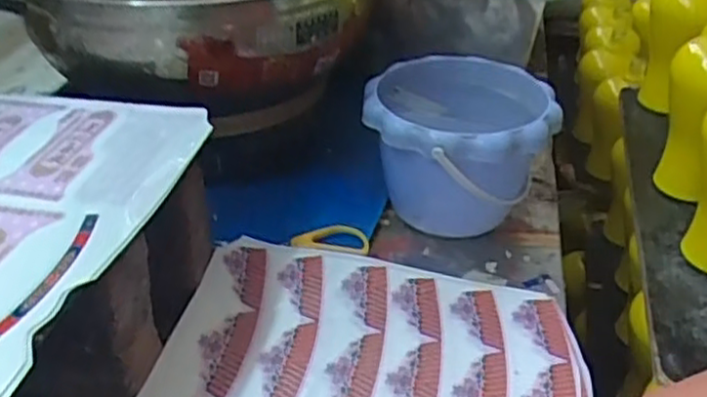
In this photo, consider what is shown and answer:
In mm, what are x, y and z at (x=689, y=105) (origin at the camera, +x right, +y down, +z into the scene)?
(348, -96, 743)

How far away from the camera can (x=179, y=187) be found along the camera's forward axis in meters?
0.451

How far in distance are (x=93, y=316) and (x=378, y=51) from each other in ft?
1.888

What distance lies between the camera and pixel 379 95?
0.579m

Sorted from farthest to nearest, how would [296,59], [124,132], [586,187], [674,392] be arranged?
1. [586,187]
2. [296,59]
3. [124,132]
4. [674,392]

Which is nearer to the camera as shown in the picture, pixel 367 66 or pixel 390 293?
pixel 390 293

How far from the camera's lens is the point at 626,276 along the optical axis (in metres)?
0.971

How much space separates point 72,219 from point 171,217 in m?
0.065

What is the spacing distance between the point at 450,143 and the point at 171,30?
0.214 meters

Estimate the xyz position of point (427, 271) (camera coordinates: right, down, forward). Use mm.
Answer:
(58, 58, 564)

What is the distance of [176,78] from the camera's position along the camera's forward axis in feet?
1.716

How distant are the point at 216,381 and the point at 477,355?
18.0cm

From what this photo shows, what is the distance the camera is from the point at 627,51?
1533mm

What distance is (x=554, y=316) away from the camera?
1.749 feet

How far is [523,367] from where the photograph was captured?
48.9 centimetres

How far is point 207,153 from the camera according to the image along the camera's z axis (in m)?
0.624

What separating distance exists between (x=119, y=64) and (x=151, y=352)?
216 millimetres

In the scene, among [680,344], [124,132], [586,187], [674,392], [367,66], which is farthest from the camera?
[586,187]

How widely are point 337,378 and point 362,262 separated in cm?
10.9

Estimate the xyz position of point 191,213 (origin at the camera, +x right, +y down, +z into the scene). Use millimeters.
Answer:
(-108, 10, 476)

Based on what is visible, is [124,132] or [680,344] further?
[680,344]

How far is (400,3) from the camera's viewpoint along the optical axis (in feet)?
2.564

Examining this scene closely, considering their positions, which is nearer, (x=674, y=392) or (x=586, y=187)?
(x=674, y=392)
